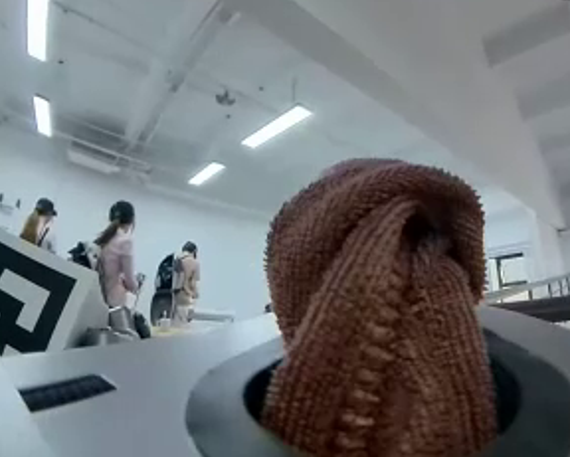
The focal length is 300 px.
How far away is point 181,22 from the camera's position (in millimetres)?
2780

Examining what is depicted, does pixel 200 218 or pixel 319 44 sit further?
pixel 200 218

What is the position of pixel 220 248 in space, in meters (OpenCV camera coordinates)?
(-1.372, 0.434, 6.798)

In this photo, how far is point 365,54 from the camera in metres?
1.28

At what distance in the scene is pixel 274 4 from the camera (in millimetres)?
1068

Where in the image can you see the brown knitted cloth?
(380, 311)

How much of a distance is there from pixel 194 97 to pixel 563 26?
487.9 centimetres

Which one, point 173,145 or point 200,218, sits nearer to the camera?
point 173,145

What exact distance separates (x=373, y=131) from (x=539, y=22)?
2.96 meters

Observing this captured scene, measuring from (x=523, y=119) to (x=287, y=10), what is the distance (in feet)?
14.31

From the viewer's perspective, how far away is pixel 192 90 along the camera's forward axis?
3944mm

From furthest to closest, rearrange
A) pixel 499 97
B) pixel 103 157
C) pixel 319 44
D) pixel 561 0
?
1. pixel 103 157
2. pixel 499 97
3. pixel 561 0
4. pixel 319 44

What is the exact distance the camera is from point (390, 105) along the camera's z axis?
166.7 centimetres

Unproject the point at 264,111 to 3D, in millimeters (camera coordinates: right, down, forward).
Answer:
(-365, -1674, 4281)

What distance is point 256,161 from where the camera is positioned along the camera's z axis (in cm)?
591.5

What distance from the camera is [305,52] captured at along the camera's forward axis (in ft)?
4.34

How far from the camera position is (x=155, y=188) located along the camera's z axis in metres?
6.17

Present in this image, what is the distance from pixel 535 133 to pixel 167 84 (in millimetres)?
5881
